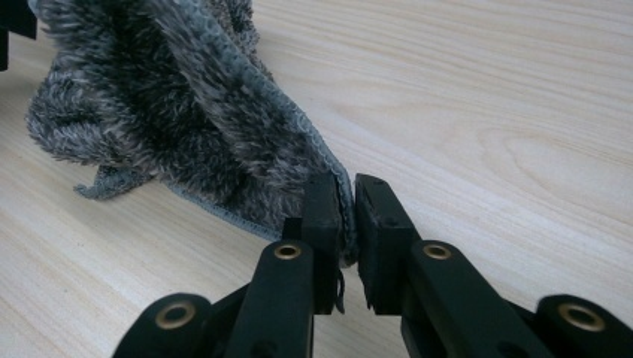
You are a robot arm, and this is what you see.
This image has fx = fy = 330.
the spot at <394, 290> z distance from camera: 3 in.
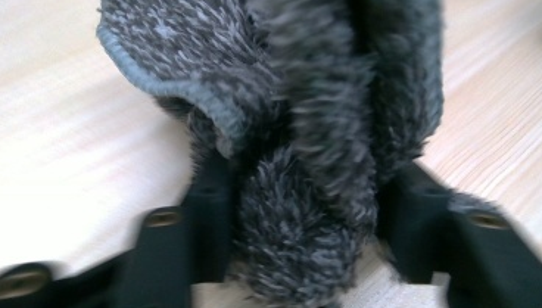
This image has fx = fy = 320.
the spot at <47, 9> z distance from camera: 7 in.
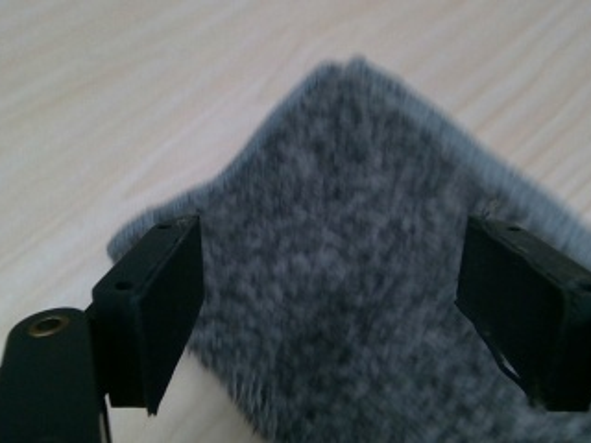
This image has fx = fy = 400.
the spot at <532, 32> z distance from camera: 8 in.
